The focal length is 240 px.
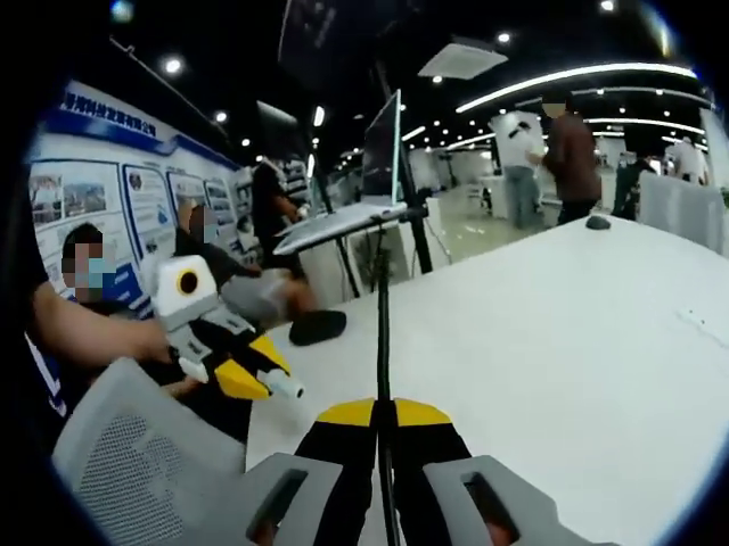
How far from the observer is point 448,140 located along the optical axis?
476.4cm

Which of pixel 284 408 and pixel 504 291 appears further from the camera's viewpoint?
pixel 504 291

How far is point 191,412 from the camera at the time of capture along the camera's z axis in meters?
0.171

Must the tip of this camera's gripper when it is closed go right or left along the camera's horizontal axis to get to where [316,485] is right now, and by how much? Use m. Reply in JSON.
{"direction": "left", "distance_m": 0.018}

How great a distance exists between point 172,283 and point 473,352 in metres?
0.333

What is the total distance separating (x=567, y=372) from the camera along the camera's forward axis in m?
0.174

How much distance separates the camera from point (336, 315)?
0.412m

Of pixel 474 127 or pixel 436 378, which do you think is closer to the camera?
pixel 436 378

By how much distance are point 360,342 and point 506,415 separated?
0.225 m

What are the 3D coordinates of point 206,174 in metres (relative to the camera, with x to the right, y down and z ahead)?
(-2.180, -1.414, 2.380)

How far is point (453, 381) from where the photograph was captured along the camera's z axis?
228mm

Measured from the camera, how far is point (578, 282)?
30.0cm

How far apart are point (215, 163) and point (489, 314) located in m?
3.758

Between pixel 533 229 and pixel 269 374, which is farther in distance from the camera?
pixel 533 229

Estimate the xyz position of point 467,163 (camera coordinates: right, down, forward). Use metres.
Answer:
(2.238, -2.820, 4.904)

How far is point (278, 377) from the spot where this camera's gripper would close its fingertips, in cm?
9.2

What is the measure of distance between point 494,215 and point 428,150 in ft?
7.768

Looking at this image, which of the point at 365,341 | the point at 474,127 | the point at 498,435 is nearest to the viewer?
the point at 498,435

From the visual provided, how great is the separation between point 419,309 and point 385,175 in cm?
28.8

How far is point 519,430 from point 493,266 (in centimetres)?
36.6

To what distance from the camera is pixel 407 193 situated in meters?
0.571

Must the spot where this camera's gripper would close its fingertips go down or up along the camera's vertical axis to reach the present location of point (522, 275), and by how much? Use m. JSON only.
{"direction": "up", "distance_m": 0.073}

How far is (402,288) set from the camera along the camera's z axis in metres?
0.475

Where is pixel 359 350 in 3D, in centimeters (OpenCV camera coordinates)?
(-1.9, 9.6, 32.6)

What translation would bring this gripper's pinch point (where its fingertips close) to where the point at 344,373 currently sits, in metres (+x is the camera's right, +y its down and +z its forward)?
(-0.040, 0.054, 0.162)

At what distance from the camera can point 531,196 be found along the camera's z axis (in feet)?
8.879

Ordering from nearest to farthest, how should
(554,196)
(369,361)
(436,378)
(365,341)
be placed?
(436,378) → (369,361) → (365,341) → (554,196)
